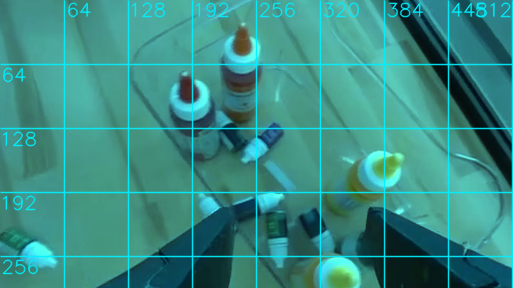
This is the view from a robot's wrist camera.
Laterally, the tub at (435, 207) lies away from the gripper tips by 150mm right.
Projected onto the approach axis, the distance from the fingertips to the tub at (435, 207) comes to 214mm.
